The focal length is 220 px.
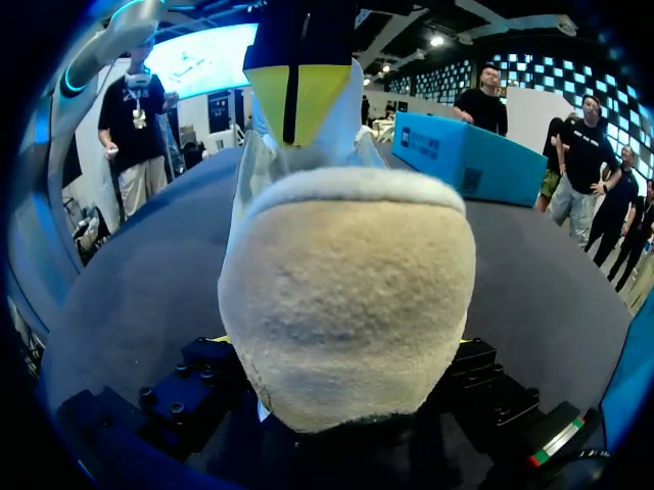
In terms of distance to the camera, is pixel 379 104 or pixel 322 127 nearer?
pixel 322 127

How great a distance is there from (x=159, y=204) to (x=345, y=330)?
46.1 cm

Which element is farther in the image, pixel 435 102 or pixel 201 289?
pixel 435 102

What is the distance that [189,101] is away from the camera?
8.280 feet

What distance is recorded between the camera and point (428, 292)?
47 millimetres

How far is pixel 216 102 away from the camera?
3301 millimetres

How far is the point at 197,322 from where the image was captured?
0.434ft

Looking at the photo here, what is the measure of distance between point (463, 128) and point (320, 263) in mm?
380

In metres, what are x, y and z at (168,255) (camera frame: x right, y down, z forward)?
(-0.201, 0.005, 0.191)

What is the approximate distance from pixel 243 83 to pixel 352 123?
1903 mm

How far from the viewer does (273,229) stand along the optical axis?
0.046 metres

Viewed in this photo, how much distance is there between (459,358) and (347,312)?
0.168 ft

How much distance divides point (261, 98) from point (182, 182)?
0.510m

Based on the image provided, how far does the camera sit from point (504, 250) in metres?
0.224

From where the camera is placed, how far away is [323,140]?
8.3cm

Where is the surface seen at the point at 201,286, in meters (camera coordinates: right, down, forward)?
(-0.124, 0.032, 0.162)

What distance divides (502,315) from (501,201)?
34.5 centimetres

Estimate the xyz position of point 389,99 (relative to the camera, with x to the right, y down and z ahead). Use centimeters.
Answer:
(123.7, -382.5, 434.7)

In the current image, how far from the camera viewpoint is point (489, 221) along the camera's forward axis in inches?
11.31

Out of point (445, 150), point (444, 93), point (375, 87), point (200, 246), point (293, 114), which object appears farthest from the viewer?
point (375, 87)

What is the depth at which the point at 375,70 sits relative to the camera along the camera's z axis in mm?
4361

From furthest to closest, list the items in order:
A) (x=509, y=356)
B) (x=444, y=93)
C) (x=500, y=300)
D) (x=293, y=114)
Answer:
(x=444, y=93), (x=500, y=300), (x=509, y=356), (x=293, y=114)
